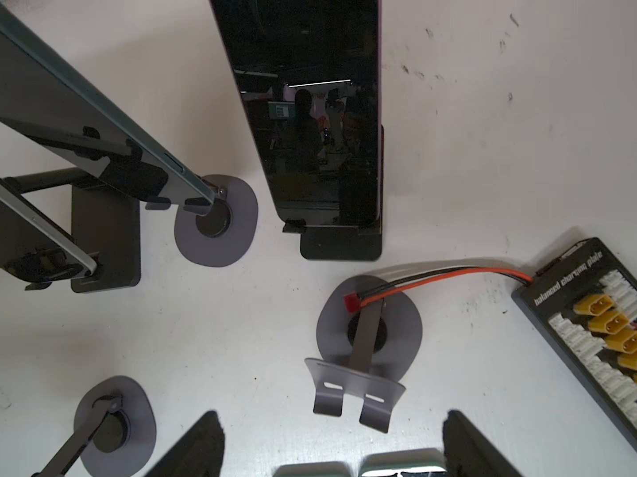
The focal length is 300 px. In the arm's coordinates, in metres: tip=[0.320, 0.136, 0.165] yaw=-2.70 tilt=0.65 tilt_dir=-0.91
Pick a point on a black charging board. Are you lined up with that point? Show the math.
Black charging board: pixel (634, 358)
Spot straight below the gripper: (351, 376)
Error right in the image ~ 0.182 m
Error up in the image ~ 0.005 m
Image right, in the arm's axes = (cos(yaw), sin(yaw)) = (cos(-2.70), sin(-2.70)) = (-0.904, -0.427)
Image up, in the arm's axes = (-sin(yaw), cos(yaw)) = (0.427, -0.904)
Move = error right * image right + error up * image up = 0.182 * (-0.904, -0.427) + 0.005 * (0.427, -0.904) = (-0.162, -0.082) m
Target = tip + move = (0.320, 0.136) + (-0.162, -0.082) = (0.158, 0.054) m
Distance to move = sqrt((-0.162)**2 + (-0.082)**2) = 0.182 m
Lined up (within 0.02 m)? 0.182 >= 0.02, so no
